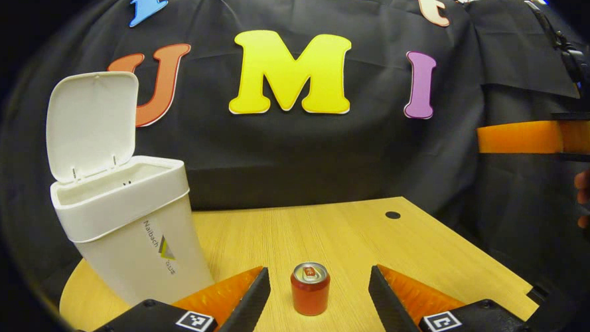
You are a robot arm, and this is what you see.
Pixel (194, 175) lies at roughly 603 millimeters from the camera.
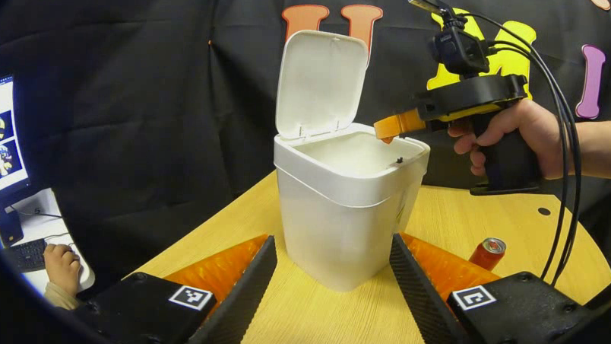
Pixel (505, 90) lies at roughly 129 millimeters from the camera.
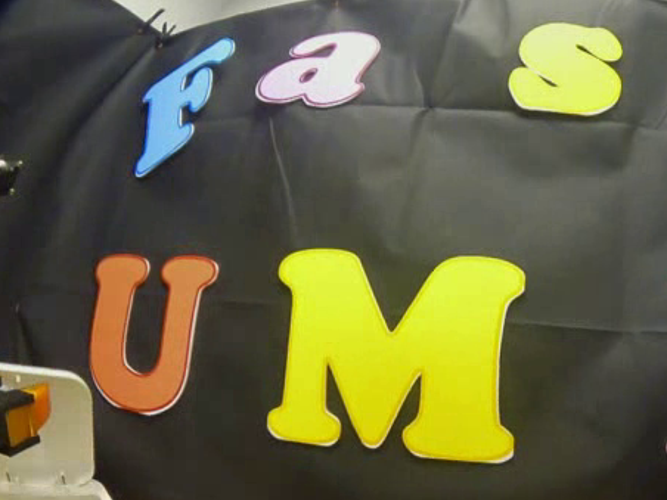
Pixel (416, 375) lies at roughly 588 millimeters from the camera.
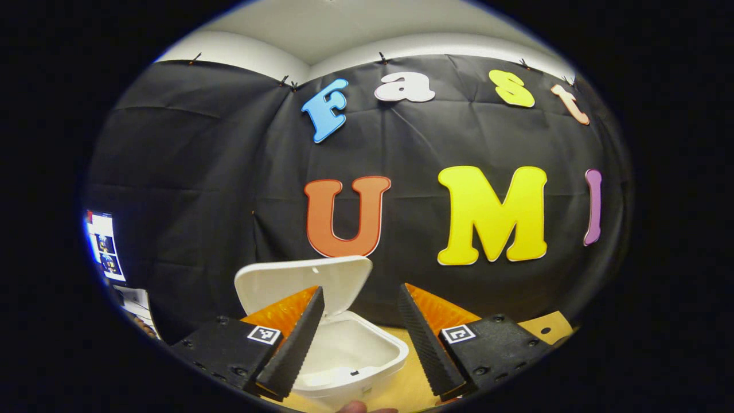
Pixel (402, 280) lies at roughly 489 millimeters from the camera.
